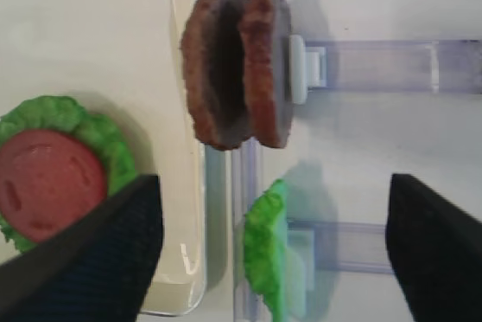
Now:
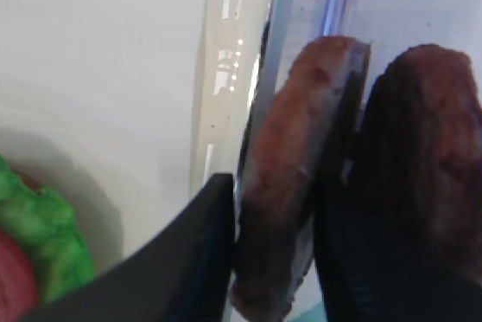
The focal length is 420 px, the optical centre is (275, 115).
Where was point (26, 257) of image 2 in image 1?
[95, 155]
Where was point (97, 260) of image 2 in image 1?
[139, 164]
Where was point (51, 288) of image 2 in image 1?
[111, 173]
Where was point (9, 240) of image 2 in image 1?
[84, 145]
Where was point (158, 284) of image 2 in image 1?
on the gripper
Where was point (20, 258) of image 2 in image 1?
[91, 154]
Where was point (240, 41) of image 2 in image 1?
hidden
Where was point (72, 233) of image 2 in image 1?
[117, 138]
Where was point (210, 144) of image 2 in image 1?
hidden
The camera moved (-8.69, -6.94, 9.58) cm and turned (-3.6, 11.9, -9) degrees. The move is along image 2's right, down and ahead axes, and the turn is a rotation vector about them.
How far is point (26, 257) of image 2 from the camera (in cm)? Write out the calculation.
Same point in image 1: (95, 155)
Lens distortion: small
Without the rotation = (95, 155) rotated by (3.6, -11.9, 9) degrees = (-22, 92)
Shift in y = 92 - 257 = -165 px
Pixels from centre = 92 - 115 = -23 px
Depth = (focal length × move down - pixels from centre × move ahead) / shift = (420 × (-6.94) - (-23) × 9.58) / (-165) = (-2914.8 - (-220.34)) / (-165) = -2694.46 / (-165) = 16.3 cm
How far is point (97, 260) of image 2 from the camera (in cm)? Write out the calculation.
Same point in image 1: (139, 164)
Lens distortion: small
Without the rotation = (139, 164) rotated by (3.6, -11.9, 9) degrees = (30, 110)
Shift in y = 110 - 260 = -150 px
Pixels from centre = 110 - 115 = -5 px
Depth = (focal length × move down - pixels from centre × move ahead) / shift = (420 × (-6.94) - (-5) × 9.58) / (-150) = (-2914.8 - (-47.9)) / (-150) = -2866.9 / (-150) = 19.1 cm
